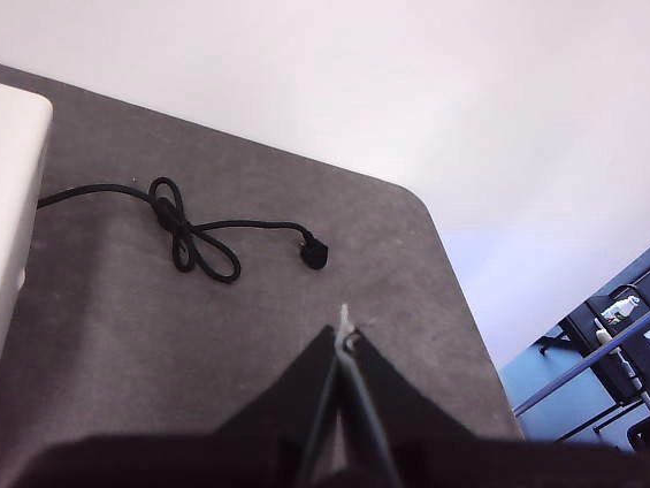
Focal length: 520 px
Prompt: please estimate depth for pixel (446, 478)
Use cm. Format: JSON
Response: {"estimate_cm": 5.2}

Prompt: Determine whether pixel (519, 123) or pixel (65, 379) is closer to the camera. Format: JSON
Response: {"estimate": "pixel (65, 379)"}

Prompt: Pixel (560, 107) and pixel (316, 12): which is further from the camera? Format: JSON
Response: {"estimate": "pixel (560, 107)"}

